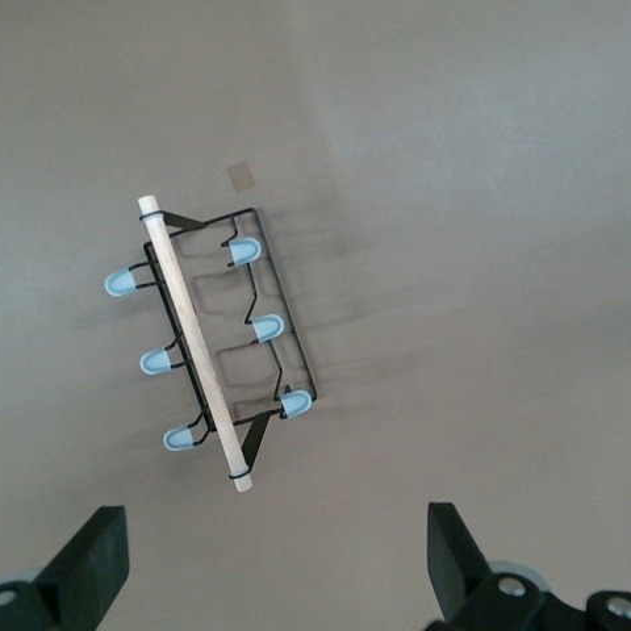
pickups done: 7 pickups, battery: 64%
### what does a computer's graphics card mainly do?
it mainly handles drawing images and video for the screen.

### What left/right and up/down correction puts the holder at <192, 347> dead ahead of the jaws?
8.4 centimeters to the left; 2.0 centimeters up

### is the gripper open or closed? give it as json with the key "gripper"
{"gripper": "open"}

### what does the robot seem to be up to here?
it seems to be getting ready to pick up something from the rack or the rack itself, though it's not certain.

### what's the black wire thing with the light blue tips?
a wire rack or holder

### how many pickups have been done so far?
7 pickups have been done so far.

